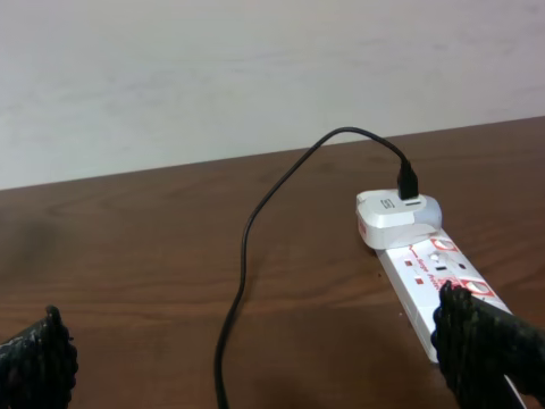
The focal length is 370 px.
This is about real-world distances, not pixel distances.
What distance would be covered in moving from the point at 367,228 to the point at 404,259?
40 mm

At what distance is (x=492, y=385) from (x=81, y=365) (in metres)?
0.32

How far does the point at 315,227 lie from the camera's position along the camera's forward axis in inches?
16.92

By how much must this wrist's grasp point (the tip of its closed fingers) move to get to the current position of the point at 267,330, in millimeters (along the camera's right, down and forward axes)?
(4, 71, 216)

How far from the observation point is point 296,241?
41.0 centimetres

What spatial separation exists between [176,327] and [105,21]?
44.0 cm

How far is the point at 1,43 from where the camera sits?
0.51 meters

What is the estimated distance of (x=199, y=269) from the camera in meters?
0.39

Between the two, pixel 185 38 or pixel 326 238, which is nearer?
pixel 326 238

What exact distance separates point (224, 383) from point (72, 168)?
0.51 m

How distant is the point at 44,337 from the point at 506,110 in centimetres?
69.5

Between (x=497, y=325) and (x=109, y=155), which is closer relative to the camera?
(x=497, y=325)

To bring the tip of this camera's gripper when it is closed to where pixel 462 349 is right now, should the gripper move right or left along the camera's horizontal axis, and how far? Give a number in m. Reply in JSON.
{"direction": "right", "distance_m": 0.049}

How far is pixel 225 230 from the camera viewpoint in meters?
0.44

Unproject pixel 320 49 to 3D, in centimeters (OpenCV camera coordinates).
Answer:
(6.9, -22.6, 54.1)

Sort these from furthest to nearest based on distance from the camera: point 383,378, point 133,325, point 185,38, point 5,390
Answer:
point 185,38 > point 133,325 > point 383,378 > point 5,390

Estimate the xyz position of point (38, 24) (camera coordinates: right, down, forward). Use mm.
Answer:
(-338, -260, 498)

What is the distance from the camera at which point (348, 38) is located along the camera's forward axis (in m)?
0.54

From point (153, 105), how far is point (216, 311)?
1.220 ft

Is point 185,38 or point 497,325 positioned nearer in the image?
point 497,325

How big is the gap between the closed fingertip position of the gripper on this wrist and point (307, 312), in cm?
23.9

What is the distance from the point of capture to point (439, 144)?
0.58 meters

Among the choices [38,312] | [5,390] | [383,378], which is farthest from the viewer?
[38,312]

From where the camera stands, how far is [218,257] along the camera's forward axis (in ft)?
1.31

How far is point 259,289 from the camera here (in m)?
0.35

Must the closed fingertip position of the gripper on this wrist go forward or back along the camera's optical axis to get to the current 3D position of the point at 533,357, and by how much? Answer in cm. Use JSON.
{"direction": "back", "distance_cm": 2.4}

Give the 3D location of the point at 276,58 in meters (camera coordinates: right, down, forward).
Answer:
(0.005, -0.215, 0.544)
